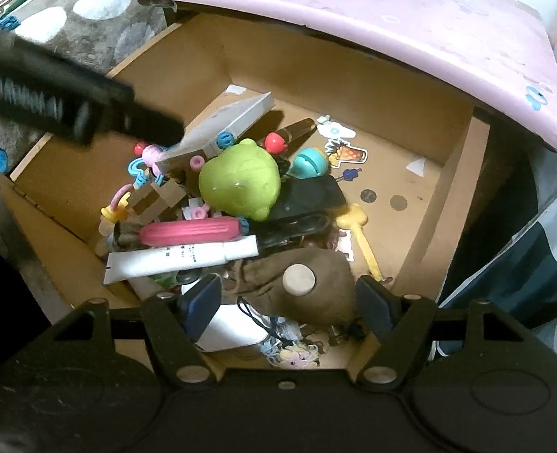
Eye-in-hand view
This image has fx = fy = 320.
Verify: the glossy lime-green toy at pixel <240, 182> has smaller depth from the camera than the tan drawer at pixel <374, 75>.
Yes

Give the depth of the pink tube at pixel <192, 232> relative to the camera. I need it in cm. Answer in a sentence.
From the lens, the pink tube at pixel <192, 232> is about 23.6 cm away.

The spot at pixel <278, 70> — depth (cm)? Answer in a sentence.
Measured from the camera, the spot at pixel <278, 70> is 38.2 cm away.

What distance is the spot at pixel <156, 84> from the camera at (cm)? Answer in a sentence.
In camera coordinates, the spot at pixel <156, 84> has a depth of 34.8 cm.

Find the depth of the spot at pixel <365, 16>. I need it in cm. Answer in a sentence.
The camera sees the spot at pixel <365, 16> at a depth of 20.3 cm.

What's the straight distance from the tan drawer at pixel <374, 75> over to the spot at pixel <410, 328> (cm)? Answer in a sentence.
The 3D distance between the tan drawer at pixel <374, 75> and the spot at pixel <410, 328> comes to 30.5 cm.

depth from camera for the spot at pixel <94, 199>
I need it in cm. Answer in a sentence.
Measured from the camera, the spot at pixel <94, 199> is 34.5 cm away.

